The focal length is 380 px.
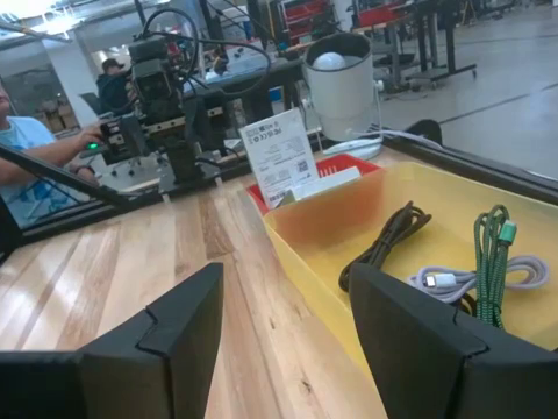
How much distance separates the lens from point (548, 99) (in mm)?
3095

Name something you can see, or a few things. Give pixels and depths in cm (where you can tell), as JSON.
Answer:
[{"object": "white packet", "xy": [279, 156], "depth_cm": 50.3}, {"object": "green cord", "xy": [491, 258]}, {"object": "silvery plug", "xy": [443, 279], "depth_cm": 29.5}, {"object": "black cord", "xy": [388, 249]}]

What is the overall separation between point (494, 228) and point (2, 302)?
61.1cm

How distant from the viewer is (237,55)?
4.300 ft

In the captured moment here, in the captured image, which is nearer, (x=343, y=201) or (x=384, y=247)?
(x=384, y=247)

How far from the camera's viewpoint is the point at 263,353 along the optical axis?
12.57 inches

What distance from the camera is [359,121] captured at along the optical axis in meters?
0.667

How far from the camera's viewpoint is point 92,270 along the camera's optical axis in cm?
52.8

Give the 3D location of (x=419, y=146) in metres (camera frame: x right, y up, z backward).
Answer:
(0.224, 0.102, -0.624)

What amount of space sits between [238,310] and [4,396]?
35.4 cm

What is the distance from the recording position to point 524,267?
1.018ft

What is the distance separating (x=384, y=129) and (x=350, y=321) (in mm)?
525

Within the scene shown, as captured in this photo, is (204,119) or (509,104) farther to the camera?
(509,104)

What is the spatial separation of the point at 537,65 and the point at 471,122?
3.407 feet

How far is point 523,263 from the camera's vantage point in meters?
0.308

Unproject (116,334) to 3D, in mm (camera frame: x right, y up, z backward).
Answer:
(-28, -21, -62)

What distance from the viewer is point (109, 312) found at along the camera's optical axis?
1.390 feet

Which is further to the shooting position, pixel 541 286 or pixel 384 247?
pixel 384 247
